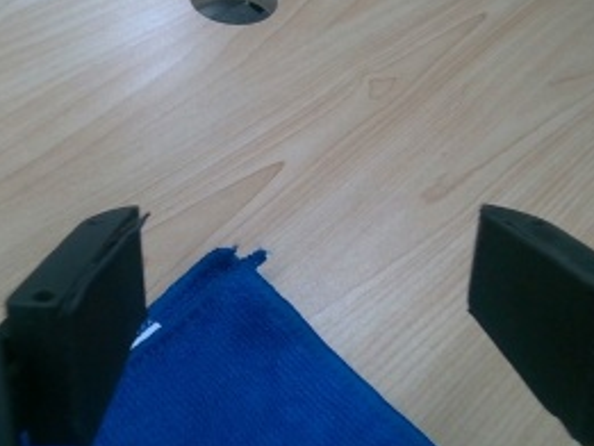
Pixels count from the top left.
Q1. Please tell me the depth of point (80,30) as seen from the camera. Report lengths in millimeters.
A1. 239 millimeters from the camera.

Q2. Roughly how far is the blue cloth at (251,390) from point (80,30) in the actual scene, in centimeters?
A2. Close to 19.5 centimeters.

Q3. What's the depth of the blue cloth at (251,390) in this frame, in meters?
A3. It's 0.160 meters away.

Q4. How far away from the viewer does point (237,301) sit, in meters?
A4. Roughly 0.169 meters from the viewpoint.

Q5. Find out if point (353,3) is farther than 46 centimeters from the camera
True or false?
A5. false

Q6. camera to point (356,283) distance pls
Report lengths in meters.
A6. It's roughly 0.189 meters from the lens.

